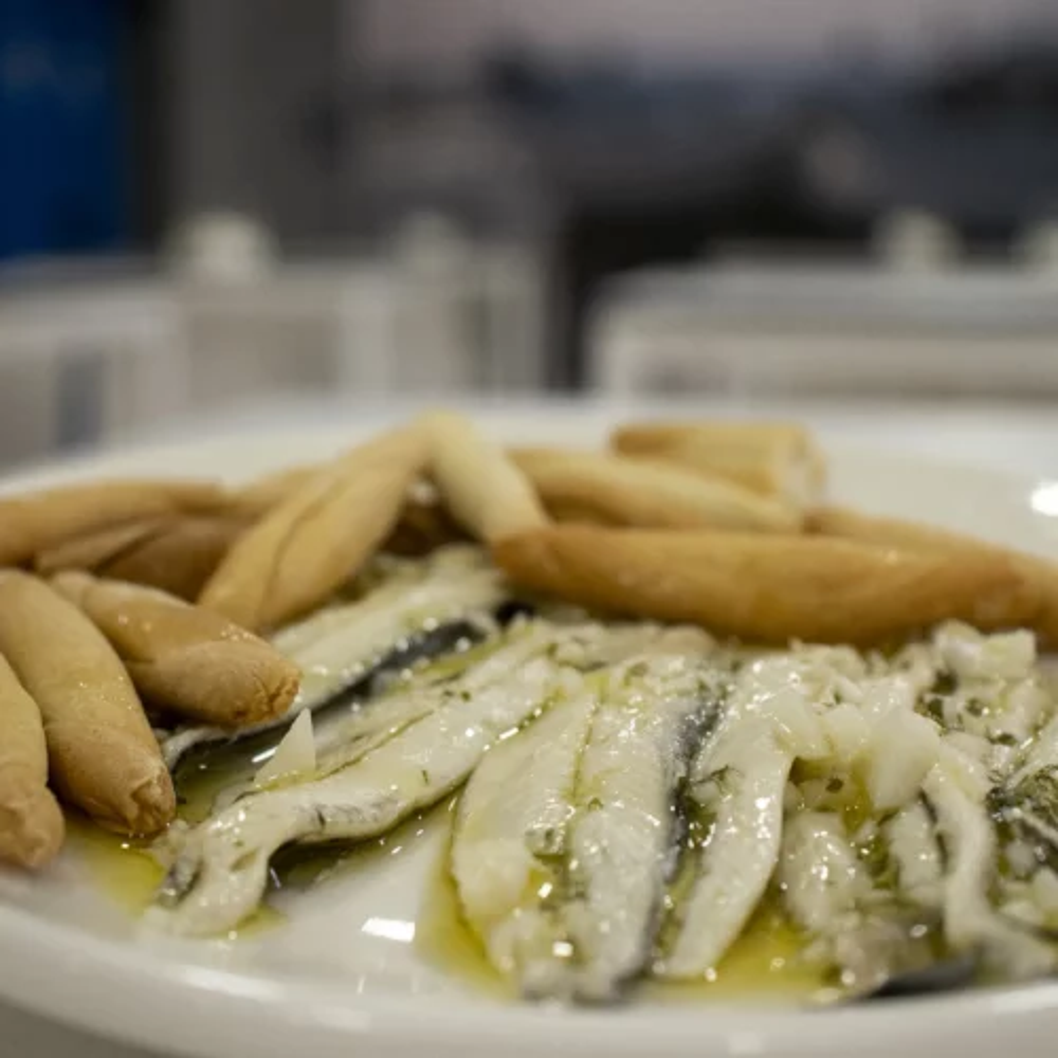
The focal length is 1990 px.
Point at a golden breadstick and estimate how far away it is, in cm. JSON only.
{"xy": [764, 580], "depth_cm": 35.2}
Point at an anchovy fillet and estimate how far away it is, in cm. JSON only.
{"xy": [354, 794], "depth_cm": 28.5}
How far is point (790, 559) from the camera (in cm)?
35.5
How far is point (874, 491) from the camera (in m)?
0.44
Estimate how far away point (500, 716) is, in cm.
31.5
